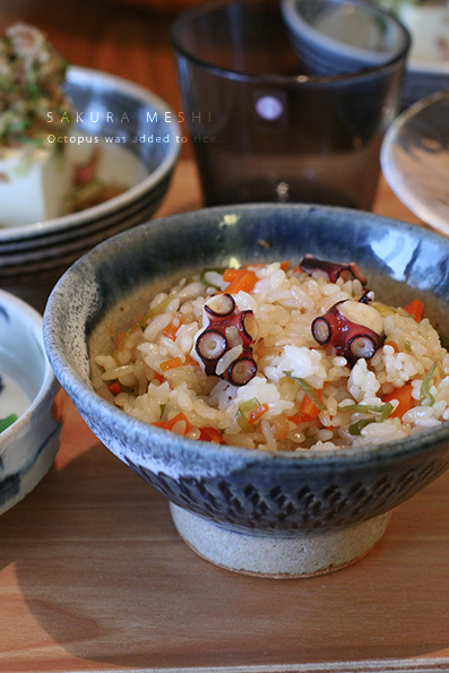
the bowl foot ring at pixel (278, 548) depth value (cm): 32.9
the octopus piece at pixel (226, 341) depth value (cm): 32.2
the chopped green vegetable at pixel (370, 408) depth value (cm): 31.7
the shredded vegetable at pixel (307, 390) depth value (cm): 31.6
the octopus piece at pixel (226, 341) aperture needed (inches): 0.7
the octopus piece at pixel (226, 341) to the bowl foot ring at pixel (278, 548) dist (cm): 5.9
